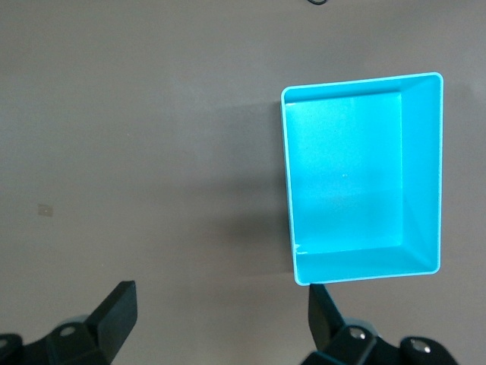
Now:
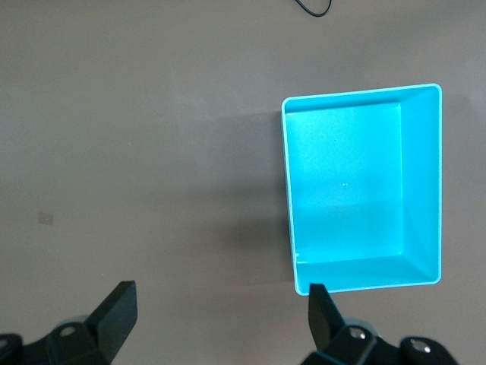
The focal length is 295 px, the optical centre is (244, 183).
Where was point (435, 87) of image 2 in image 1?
[436, 76]
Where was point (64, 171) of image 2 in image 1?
[63, 162]
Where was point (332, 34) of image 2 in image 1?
[332, 23]
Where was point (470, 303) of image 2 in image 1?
[468, 293]
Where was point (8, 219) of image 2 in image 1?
[8, 211]
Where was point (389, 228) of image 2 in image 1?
[388, 219]
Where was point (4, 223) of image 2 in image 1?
[3, 214]
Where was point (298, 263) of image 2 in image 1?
[297, 254]
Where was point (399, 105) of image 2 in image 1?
[399, 95]
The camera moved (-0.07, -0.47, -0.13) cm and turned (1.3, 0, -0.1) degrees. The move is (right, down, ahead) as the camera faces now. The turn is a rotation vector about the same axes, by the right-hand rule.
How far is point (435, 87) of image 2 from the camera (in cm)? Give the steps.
In image 1: (436, 76)
Lens distortion: small
With the camera's turn undone = (436, 76) rotated by (-1.3, 0, 0.1) degrees = (435, 84)
Shift in y = 84 - 87 = -3 px, too small to triangulate
Depth by eye ~ 43.6 cm
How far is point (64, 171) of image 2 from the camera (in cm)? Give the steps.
In image 1: (63, 162)
Lens distortion: small
With the camera's turn undone = (63, 162) rotated by (-1.3, 0, 0.1) degrees = (63, 168)
Shift in y = 168 - 171 = -3 px, too small to triangulate
Depth by eye ~ 55.4 cm
